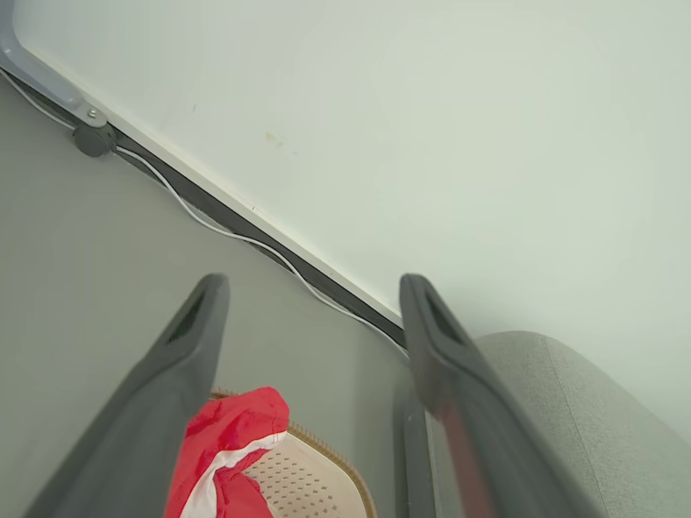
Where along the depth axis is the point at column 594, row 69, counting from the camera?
58.5 centimetres

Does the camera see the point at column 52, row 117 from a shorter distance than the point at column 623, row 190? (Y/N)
Y

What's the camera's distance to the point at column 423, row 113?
63.4 centimetres

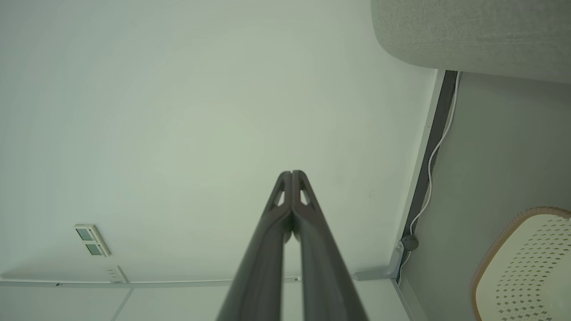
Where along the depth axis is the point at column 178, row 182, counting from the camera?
74.2 centimetres

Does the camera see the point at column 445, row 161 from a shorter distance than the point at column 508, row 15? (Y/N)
N

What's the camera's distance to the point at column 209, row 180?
74.5 centimetres

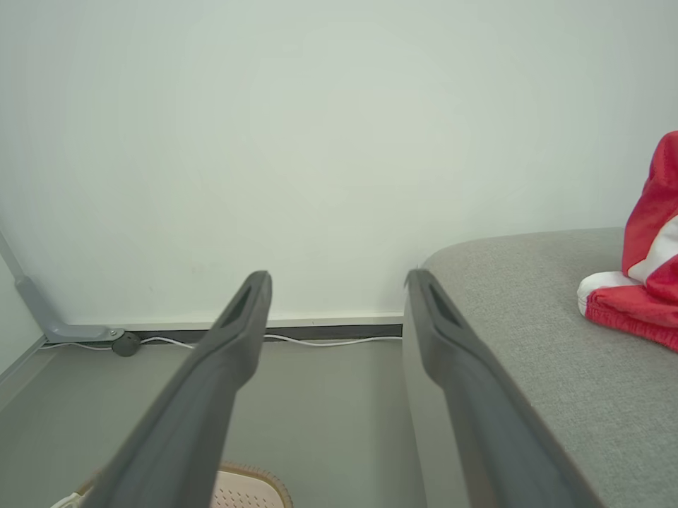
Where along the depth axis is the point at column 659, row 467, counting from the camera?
22.2 centimetres

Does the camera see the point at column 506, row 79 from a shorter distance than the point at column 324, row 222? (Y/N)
Y

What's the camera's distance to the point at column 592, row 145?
58.2 centimetres

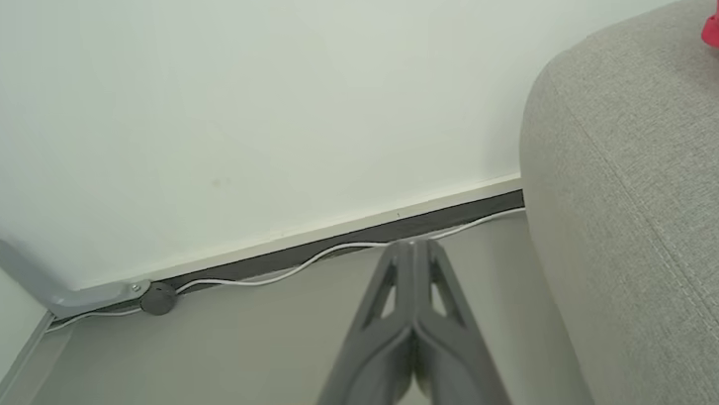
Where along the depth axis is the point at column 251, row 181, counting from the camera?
79.9 centimetres

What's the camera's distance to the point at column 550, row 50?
63.1 centimetres

